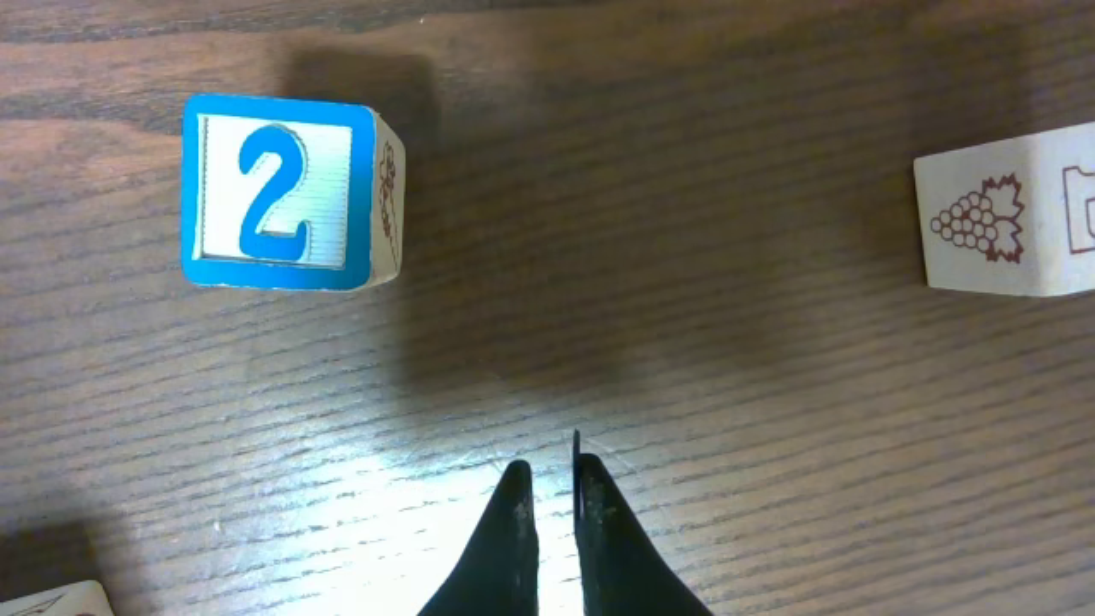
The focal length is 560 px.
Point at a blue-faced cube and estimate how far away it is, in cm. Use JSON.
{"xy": [295, 163], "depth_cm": 8.7}
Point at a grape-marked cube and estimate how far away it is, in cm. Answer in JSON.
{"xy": [1005, 190], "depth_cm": 10.4}
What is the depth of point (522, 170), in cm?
11.9
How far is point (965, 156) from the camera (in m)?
0.111
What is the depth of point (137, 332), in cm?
11.6
